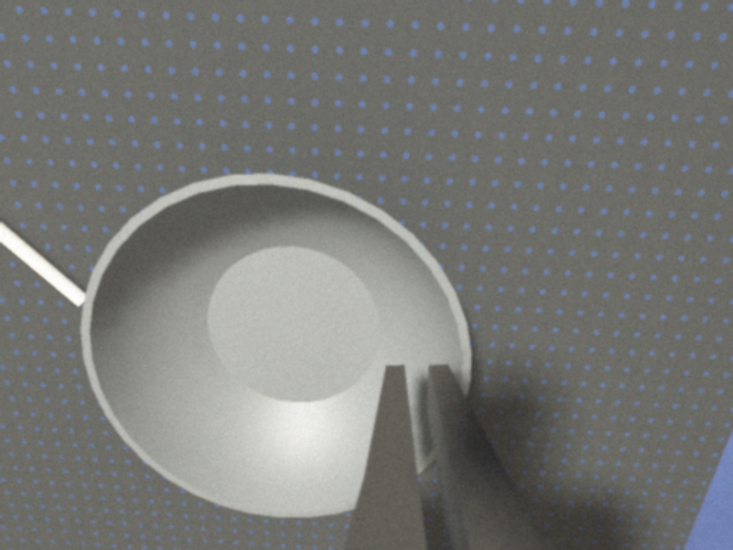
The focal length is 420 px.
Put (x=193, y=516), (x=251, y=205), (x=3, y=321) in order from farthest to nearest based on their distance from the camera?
(x=193, y=516) → (x=3, y=321) → (x=251, y=205)

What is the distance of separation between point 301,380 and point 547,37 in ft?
0.536

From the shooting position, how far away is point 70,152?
0.162 meters

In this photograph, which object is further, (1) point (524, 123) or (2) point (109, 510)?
(2) point (109, 510)

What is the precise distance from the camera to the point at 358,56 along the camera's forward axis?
14.8 centimetres

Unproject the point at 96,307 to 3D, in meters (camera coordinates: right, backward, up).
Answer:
(-0.093, -0.145, -0.011)

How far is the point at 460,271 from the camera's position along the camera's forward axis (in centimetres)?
17.3

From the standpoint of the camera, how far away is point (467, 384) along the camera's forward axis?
14.8 centimetres

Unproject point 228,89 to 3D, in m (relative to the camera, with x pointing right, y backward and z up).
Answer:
(-0.050, -0.153, 0.067)

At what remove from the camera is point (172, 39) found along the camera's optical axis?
0.486ft

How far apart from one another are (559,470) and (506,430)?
0.119ft

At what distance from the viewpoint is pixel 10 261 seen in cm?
17.9

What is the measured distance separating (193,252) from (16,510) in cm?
19.6

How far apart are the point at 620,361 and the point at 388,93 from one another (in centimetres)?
14.9

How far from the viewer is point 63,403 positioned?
0.202 m

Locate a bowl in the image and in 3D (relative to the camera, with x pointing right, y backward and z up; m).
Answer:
(265, 338), at (-0.044, -0.182, -0.028)

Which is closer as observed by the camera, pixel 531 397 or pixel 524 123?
pixel 524 123

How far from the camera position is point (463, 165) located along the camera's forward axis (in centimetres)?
15.9
